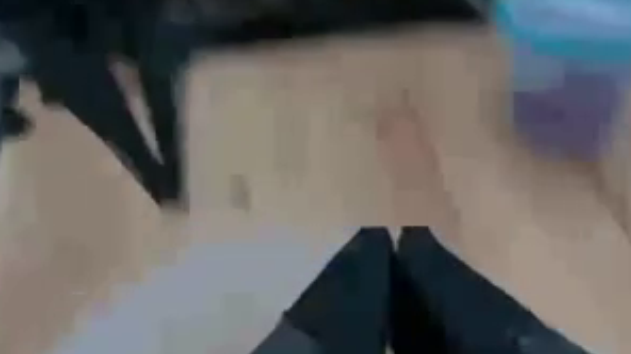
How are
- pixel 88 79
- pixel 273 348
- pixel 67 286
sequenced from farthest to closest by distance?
pixel 67 286, pixel 88 79, pixel 273 348

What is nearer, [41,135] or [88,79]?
[88,79]

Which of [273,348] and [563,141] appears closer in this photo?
[273,348]

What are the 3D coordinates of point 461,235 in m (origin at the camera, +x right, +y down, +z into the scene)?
(0.089, 0.035, 0.420)

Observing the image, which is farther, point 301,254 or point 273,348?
point 301,254

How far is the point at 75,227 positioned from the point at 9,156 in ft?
0.348

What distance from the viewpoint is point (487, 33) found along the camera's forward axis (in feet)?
2.061

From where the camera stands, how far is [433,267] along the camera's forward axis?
0.089 metres

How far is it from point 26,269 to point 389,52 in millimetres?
348

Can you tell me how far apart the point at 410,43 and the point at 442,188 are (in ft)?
0.674

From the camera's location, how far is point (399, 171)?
473mm

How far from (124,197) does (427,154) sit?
8.30 inches

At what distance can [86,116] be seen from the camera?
0.907ft

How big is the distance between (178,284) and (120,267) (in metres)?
0.040

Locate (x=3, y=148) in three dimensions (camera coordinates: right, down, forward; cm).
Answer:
(-23.5, -2.2, 52.1)

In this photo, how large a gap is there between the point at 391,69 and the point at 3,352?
0.365 meters

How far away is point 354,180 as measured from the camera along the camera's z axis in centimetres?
47.0

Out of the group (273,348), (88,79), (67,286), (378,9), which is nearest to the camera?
(273,348)

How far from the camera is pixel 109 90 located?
275 millimetres

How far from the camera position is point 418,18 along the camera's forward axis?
0.642 meters

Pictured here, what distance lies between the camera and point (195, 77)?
592 mm

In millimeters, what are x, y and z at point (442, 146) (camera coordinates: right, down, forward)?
(91, -23, 495)

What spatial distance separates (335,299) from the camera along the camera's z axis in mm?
79
